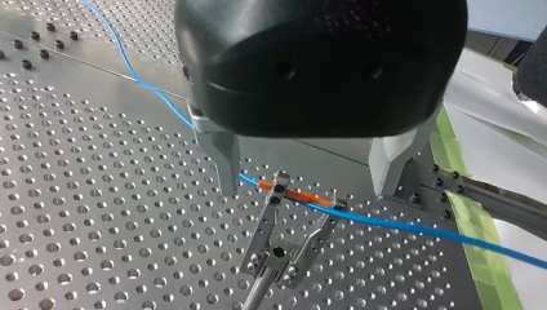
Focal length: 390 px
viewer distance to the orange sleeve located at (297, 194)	0.162 m.
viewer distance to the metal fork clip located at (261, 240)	0.179 m.
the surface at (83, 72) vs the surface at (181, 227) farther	The surface at (83, 72).
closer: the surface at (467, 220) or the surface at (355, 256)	The surface at (355, 256).
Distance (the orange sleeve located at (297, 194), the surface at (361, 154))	0.355 m.
